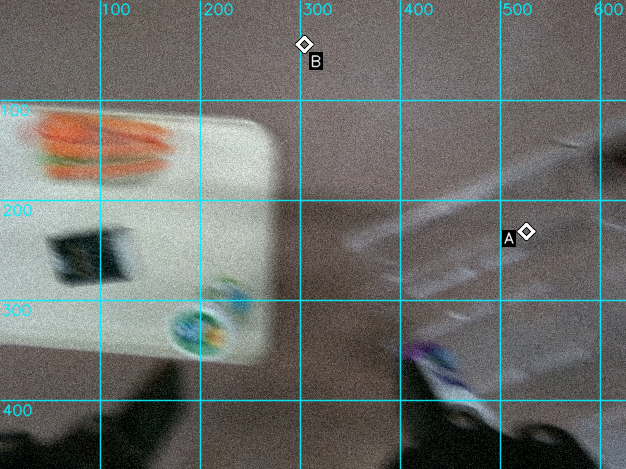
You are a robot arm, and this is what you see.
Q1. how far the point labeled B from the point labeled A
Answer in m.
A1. approximately 0.295 metres

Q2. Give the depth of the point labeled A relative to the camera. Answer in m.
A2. approximately 0.393 metres

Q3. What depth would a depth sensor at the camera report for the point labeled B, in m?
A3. approximately 0.363 metres

